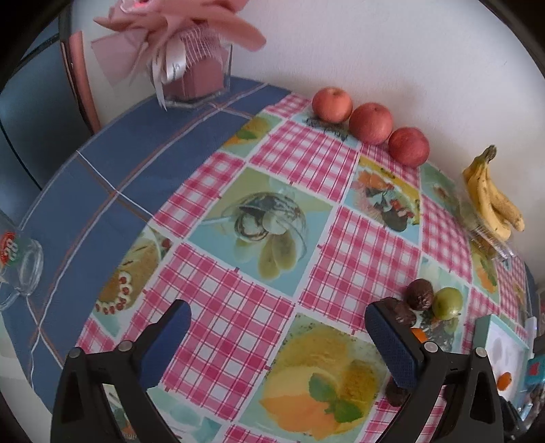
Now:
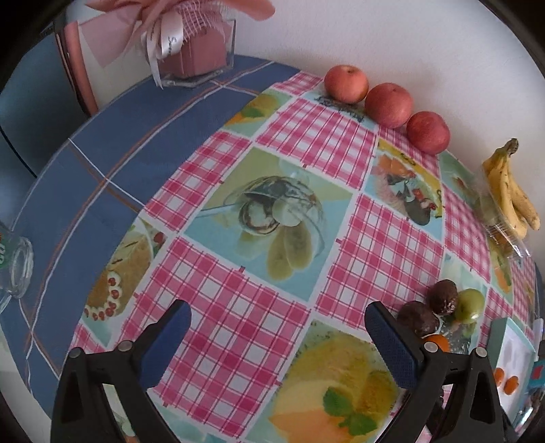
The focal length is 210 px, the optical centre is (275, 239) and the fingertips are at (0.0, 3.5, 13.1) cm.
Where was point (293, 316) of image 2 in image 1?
[279, 309]
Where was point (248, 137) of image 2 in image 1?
[243, 158]
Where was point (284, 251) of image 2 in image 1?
[272, 255]
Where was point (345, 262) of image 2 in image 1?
[325, 265]
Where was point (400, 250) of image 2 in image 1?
[376, 253]
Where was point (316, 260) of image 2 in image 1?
[300, 263]
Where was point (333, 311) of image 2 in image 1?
[315, 305]
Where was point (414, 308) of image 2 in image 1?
[389, 303]
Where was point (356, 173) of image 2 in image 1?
[337, 188]
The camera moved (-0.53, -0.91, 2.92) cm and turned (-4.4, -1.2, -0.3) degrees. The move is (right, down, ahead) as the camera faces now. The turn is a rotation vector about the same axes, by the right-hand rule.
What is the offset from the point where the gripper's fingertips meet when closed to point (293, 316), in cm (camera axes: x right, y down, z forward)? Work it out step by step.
Same point in image 1: (279, 309)
Lens distortion: small
Without the rotation = (279, 309) rotated by (4.4, 1.2, 0.3) degrees = (283, 292)
Disparity in y = 292 - 316 = -24 px
Pixels from centre = 292 - 239 = 53 px
Depth = (focal length × move down - pixels from centre × move ahead) / disparity = (210 × (-0.91) - 53 × 2.92) / (-24) = (-191.1 - 154.76) / (-24) = -345.86 / (-24) = 14.4 cm
Right of the camera ≈ 1.2 cm
Down from the camera ≈ 5.5 cm
From the fingertips = (right, down, depth) - fingertips = (1.2, 5.5, 14.4) - (0.0, 3.5, 13.1) = (1.2, 2.0, 1.3) cm
Between the fingers? no
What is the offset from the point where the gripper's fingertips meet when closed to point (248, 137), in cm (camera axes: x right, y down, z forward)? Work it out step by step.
Same point in image 1: (243, 158)
Lens distortion: small
Without the rotation = (243, 158) rotated by (4.4, 1.2, 0.3) degrees = (247, 139)
Disparity in y = 139 - 137 = 2 px, too small to triangulate
Depth by eye ≈ 19.4 cm
Right of the camera ≈ -2.8 cm
Down from the camera ≈ -10.4 cm
From the fingertips = (right, down, depth) - fingertips = (-2.8, -10.4, 19.4) - (0.0, 3.5, 13.1) = (-2.8, -13.9, 6.3) cm
Between the fingers? no
